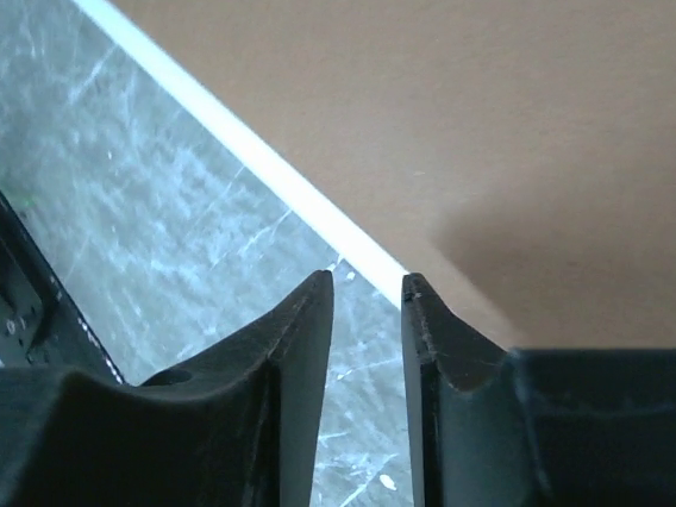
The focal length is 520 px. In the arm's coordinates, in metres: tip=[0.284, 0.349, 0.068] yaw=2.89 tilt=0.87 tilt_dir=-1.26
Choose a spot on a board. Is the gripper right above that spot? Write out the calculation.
Board: at (587, 79)
Where the gripper would land: (437, 253)
Error right in the image ≈ 0.048 m
Error up in the image ≈ 0.058 m
Image right, in the arm's axes = (cos(yaw), sin(yaw)) = (cos(2.89), sin(2.89)) = (-0.969, 0.249)
Image up, in the arm's axes = (-sin(yaw), cos(yaw)) = (-0.249, -0.969)
Move = error right × image right + error up × image up = 0.048 × (-0.969, 0.249) + 0.058 × (-0.249, -0.969) = (-0.061, -0.044) m
New position = tip + move = (0.284, 0.349) + (-0.061, -0.044) = (0.223, 0.305) m
Distance to move = √((-0.061)² + (-0.044)²) = 0.075 m
Lined up (within 0.02 m)? 0.075 ≥ 0.02, so no
